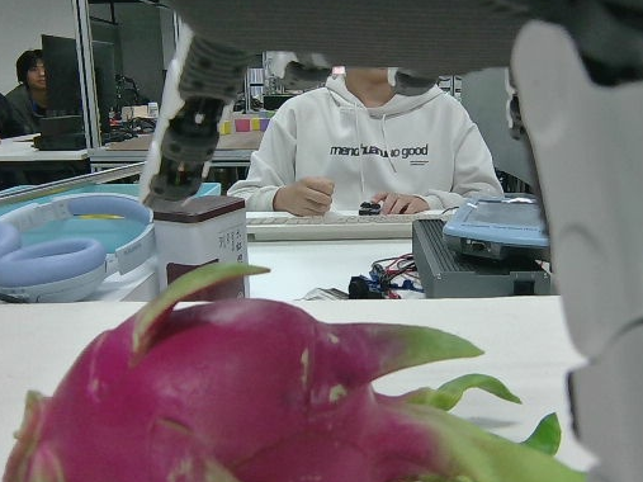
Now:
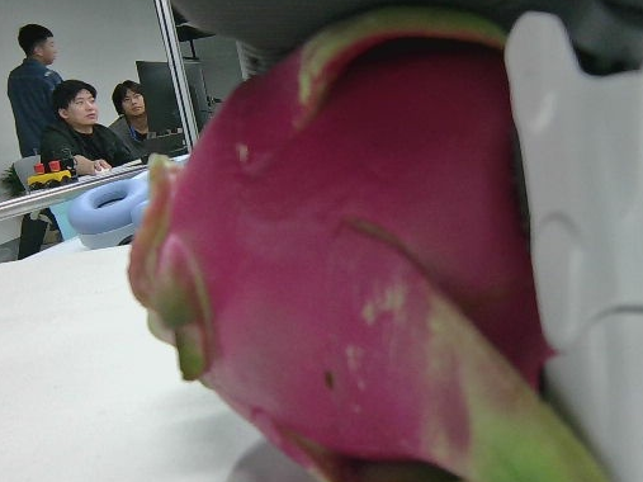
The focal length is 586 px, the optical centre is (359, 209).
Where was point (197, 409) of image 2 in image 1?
out of view
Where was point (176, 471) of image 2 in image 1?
out of view
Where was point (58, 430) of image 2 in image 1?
out of view
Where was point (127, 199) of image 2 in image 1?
out of view
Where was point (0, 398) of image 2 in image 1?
out of view
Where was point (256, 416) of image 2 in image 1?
out of view
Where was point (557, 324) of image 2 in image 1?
out of view
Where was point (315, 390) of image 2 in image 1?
out of view
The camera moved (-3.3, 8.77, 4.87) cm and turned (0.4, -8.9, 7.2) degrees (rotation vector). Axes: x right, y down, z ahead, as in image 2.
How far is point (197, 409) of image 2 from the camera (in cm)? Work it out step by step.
Same point in image 1: out of view, so can't triangulate
Depth by eye ≈ 18.9 cm
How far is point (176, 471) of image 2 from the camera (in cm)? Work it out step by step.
Same point in image 1: out of view, so can't triangulate
Depth by eye ≈ 15.8 cm
